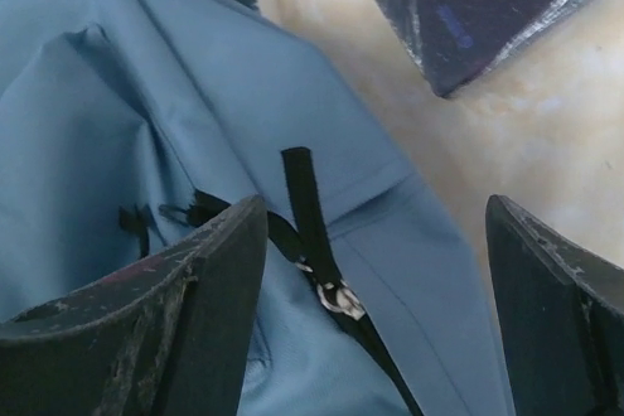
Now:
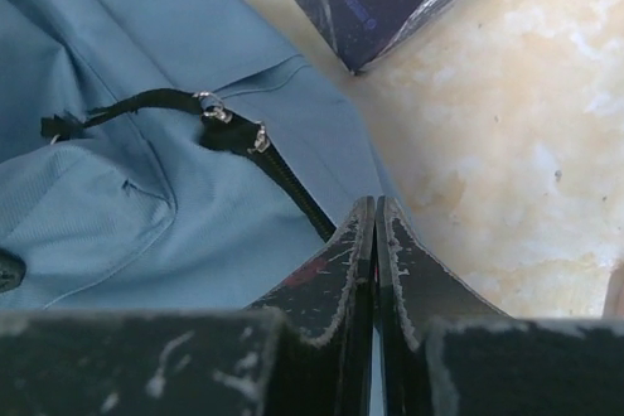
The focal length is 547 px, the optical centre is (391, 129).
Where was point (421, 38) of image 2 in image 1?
[525, 58]
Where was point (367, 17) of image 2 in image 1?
[462, 32]
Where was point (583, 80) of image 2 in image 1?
out of view
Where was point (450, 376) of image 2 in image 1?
on the gripper
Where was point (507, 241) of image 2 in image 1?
hidden
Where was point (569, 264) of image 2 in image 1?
out of view
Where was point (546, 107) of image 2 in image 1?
out of view
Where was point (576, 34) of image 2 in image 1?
out of view
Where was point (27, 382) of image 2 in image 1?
on the gripper
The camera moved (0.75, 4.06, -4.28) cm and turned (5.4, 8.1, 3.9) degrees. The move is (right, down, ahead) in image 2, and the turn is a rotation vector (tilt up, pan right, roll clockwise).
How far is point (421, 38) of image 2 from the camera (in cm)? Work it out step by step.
In image 1: (525, 58)
Lens distortion: small
Corrected for the turn = (525, 58) rotated by (-5.4, -8.1, -3.9) degrees = (441, 105)
Disparity in y = 105 - 38 = 67 px
Pixels from centre = 105 - 129 = -24 px
Depth = (focal length * move down - pixels from centre * move ahead) / disparity = (547 * 4.06 - (-24) * (-4.28)) / 67 = (2220.82 - 102.72) / 67 = 2118.1 / 67 = 31.6 cm
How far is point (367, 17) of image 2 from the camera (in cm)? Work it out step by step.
In image 1: (462, 32)
Lens distortion: small
Corrected for the turn = (462, 32) rotated by (-5.4, -8.1, -3.9) degrees = (379, 83)
Disparity in y = 83 - 17 = 66 px
Pixels from centre = 83 - 129 = -46 px
Depth = (focal length * move down - pixels from centre * move ahead) / disparity = (547 * 4.06 - (-46) * (-4.28)) / 66 = (2220.82 - 196.88) / 66 = 2023.94 / 66 = 30.7 cm
